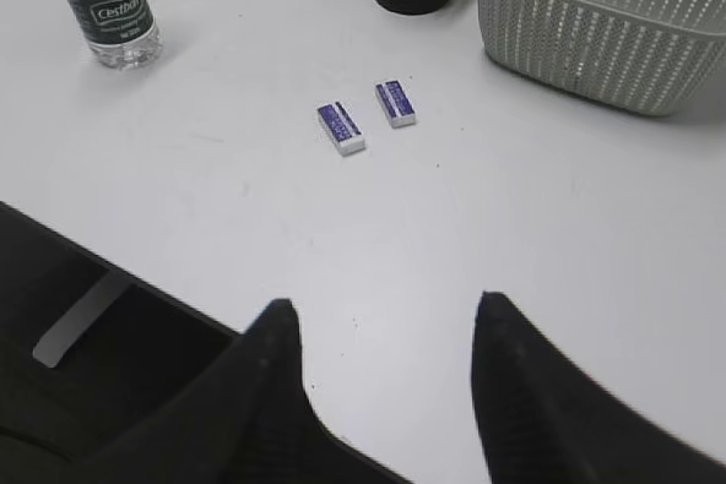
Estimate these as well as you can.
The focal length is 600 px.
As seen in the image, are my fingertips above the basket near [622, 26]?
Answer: no
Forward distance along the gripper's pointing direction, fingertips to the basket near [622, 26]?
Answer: 331 mm
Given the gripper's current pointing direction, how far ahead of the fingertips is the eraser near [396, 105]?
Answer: 367 mm
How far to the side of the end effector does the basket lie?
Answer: right by 168 mm
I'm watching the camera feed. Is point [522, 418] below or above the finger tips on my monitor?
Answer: below
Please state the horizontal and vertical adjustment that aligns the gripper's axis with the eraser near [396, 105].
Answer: right by 13 mm and down by 42 mm
